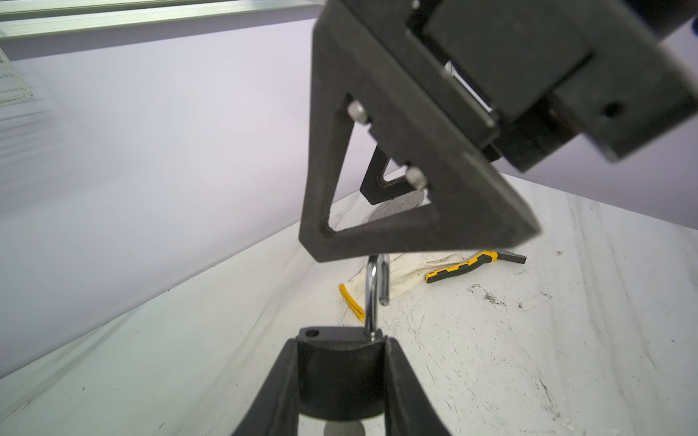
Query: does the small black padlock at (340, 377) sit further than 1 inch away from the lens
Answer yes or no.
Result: Yes
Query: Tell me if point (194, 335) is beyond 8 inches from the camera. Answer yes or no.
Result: Yes
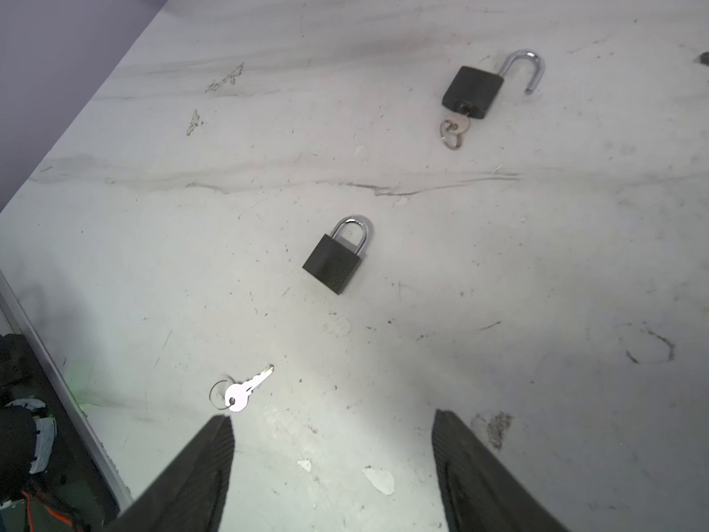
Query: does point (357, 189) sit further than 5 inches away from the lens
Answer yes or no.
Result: Yes
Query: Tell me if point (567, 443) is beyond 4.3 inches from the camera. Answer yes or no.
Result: Yes
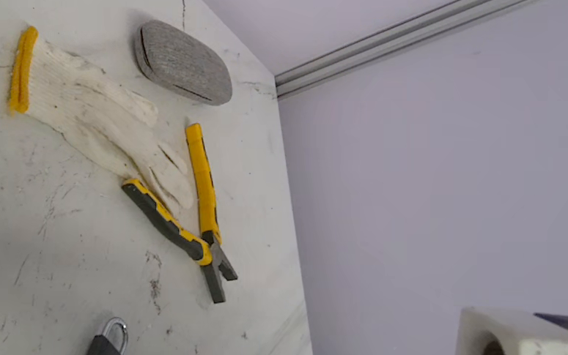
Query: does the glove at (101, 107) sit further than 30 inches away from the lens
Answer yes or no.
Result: No
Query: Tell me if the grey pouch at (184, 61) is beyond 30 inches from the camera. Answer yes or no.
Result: No
